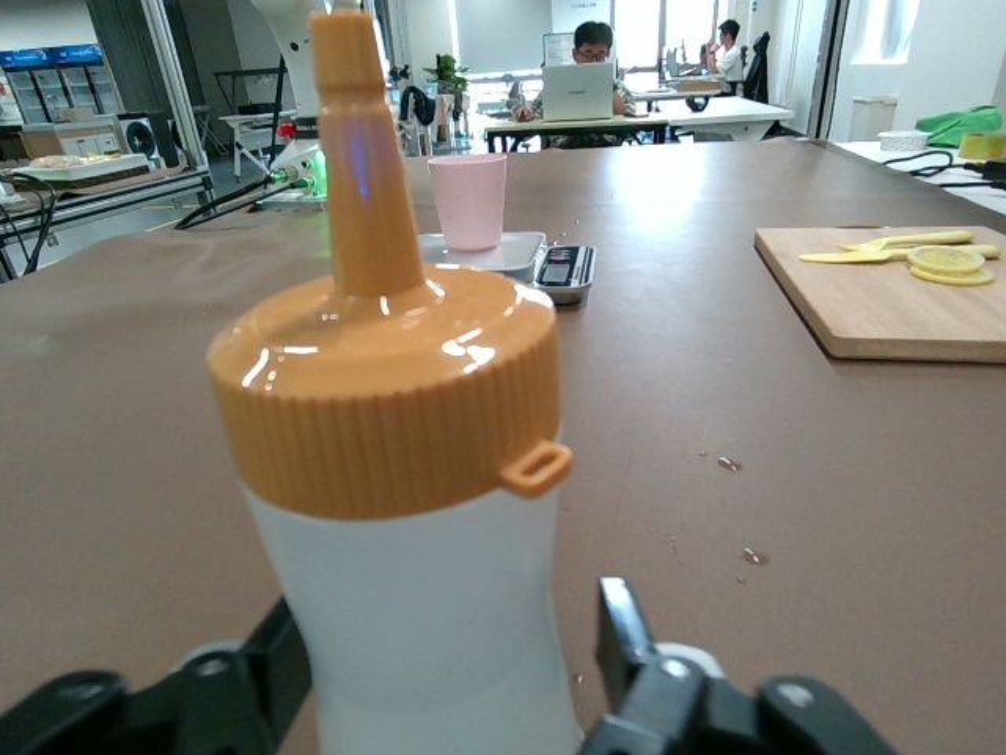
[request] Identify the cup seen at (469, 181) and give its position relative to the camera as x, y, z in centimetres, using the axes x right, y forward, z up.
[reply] [-3.4, 55.3, 18.0]
